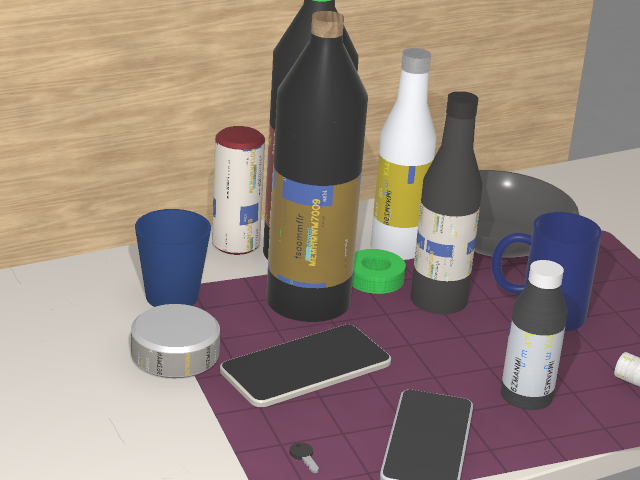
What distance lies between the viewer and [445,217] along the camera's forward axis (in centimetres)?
144.1

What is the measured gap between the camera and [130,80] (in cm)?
176.6

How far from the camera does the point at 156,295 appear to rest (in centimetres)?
146.1

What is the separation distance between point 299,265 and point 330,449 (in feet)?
0.736

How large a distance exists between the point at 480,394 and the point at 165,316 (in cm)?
31.1

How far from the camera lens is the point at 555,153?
7.103 feet

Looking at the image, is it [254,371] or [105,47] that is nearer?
[254,371]

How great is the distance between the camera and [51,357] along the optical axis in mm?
1382

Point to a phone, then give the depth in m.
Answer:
[304, 365], 1.382 m

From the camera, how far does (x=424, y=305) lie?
1.497m

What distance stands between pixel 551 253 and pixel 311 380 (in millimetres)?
280

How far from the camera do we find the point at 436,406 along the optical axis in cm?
133.6

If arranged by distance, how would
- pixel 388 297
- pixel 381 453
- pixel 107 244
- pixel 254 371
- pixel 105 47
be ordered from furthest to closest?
pixel 107 244 > pixel 105 47 > pixel 388 297 > pixel 254 371 > pixel 381 453

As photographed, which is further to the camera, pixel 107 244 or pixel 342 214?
pixel 107 244

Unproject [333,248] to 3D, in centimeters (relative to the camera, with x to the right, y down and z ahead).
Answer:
(1.3, 0.8, 143.0)

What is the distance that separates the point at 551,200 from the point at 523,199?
1.40 inches

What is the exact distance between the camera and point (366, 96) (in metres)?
1.386

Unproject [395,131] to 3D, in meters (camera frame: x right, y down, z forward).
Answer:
(0.080, -0.115, 1.526)
